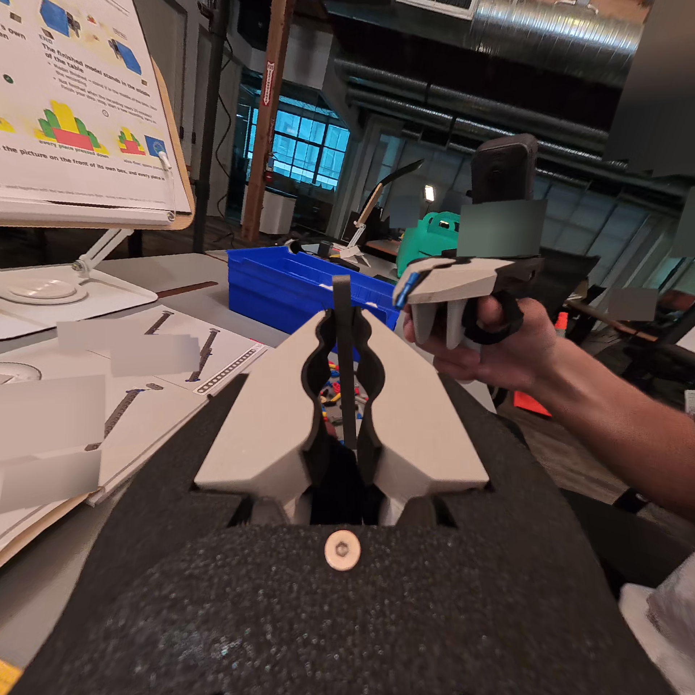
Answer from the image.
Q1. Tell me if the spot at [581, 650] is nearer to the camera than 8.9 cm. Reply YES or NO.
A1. YES

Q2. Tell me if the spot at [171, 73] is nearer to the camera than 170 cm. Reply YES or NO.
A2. NO

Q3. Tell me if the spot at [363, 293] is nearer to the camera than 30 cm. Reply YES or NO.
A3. NO

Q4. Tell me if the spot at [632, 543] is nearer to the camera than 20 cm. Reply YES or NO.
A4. NO

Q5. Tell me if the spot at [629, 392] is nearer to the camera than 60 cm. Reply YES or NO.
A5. YES

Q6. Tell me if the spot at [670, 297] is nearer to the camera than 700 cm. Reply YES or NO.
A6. YES

